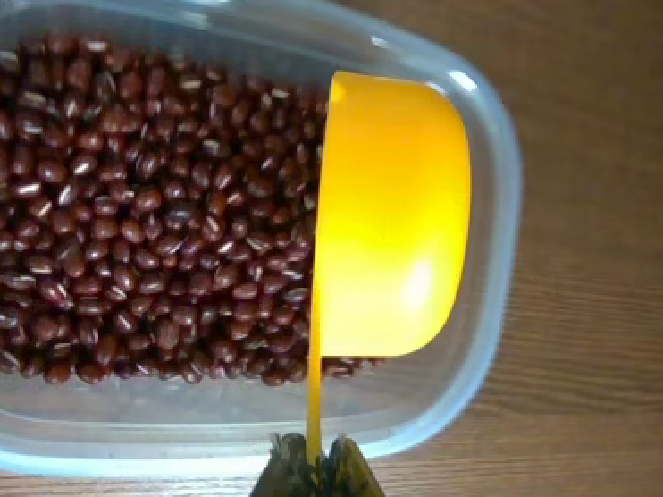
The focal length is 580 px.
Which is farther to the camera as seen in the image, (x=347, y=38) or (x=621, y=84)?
(x=621, y=84)

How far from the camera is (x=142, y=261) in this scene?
0.526 ft

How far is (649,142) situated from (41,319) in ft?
0.982

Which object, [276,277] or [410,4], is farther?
[410,4]

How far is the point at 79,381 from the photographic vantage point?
0.158m

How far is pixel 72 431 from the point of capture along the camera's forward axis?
5.29 inches

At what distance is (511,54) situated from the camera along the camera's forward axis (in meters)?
0.262

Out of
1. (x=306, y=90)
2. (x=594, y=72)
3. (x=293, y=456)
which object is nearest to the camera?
(x=293, y=456)

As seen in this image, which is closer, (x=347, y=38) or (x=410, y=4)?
(x=347, y=38)

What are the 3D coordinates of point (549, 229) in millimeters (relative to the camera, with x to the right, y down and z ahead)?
(106, -9, 282)

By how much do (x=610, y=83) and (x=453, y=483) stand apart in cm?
21.1

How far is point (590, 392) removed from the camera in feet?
1.006

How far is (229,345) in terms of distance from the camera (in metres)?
0.171

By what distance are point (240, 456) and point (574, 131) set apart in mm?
225

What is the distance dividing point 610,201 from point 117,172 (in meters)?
0.246

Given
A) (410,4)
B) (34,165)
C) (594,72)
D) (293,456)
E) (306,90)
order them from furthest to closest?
1. (594,72)
2. (410,4)
3. (306,90)
4. (34,165)
5. (293,456)

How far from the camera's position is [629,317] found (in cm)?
31.3

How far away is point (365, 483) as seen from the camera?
0.074 meters

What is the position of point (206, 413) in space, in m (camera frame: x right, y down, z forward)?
(-0.037, 0.049, 0.172)

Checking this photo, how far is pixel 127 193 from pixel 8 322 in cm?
4.4

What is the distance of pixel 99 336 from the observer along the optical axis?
0.522ft

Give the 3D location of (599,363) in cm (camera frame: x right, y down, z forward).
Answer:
(14.2, 6.1, 30.7)

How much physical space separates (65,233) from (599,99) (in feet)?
0.835
